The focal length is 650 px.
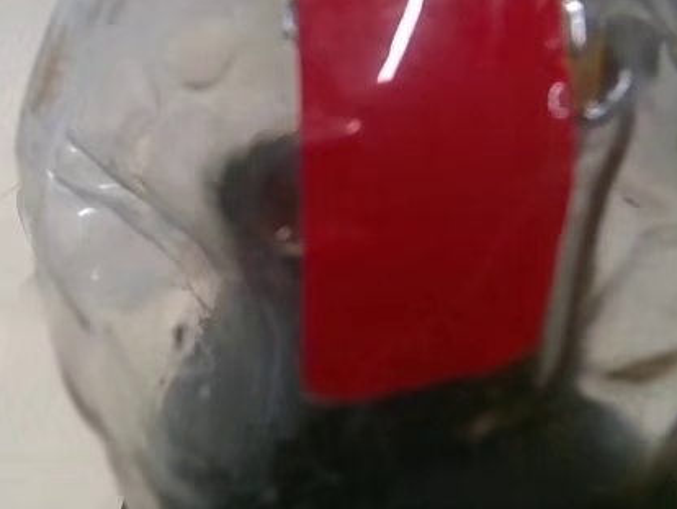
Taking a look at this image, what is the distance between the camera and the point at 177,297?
6.94 inches

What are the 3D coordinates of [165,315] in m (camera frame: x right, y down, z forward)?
(-0.047, 0.016, 0.175)

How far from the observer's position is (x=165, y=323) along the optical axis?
0.17 metres

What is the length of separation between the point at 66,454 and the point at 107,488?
0.076 ft

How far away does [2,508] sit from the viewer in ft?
0.72

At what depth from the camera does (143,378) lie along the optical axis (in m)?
0.17

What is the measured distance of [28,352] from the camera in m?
0.27

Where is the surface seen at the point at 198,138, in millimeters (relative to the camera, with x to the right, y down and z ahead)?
(-46, -38, 209)

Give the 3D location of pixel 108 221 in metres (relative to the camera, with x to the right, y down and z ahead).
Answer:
(-0.078, -0.011, 0.216)

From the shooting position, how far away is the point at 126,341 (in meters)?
0.18

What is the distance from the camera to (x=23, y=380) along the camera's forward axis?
261mm

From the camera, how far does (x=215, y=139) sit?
0.670 feet

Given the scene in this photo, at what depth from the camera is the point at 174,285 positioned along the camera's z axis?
0.18 metres
